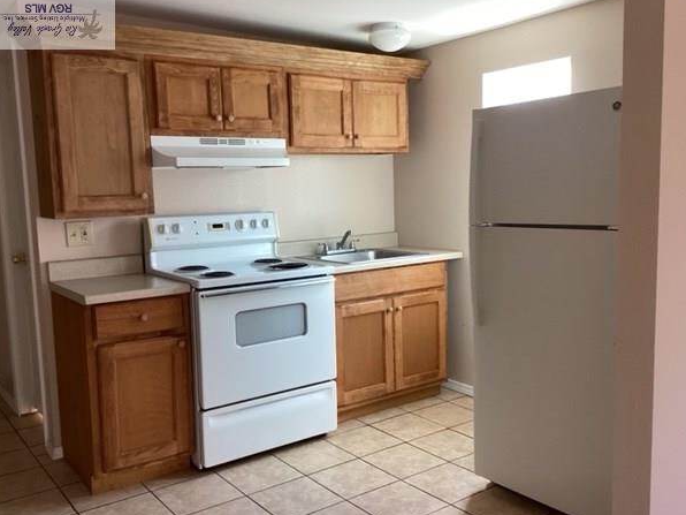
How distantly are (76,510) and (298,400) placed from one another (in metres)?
1.09

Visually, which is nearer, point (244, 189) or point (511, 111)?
point (511, 111)

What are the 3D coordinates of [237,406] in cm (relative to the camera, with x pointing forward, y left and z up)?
(306, 48, -68)

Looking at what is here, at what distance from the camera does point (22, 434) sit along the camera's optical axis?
140 inches

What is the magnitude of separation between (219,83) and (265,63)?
0.95 ft

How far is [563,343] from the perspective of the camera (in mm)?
2439

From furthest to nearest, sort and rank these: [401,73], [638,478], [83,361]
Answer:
[401,73] → [83,361] → [638,478]

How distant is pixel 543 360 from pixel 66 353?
2073 mm

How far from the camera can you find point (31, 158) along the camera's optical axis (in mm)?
3130

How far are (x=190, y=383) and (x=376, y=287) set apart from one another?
1.15m

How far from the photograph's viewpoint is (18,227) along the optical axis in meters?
3.71

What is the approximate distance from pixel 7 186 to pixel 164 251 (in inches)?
41.8

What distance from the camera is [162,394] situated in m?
2.93

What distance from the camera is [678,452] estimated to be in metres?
1.75

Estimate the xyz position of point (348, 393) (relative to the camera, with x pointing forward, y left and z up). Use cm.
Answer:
(359, -3, -73)

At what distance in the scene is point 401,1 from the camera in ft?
10.0

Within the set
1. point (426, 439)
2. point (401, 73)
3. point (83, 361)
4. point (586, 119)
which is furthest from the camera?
point (401, 73)

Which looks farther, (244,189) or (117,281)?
(244,189)

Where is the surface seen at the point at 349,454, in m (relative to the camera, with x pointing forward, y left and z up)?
(3.21, -0.03, -0.95)

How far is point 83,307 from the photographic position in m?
2.72

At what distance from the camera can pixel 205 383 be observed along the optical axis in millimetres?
2955

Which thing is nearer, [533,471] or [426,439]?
[533,471]

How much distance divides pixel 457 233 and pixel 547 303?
1568mm
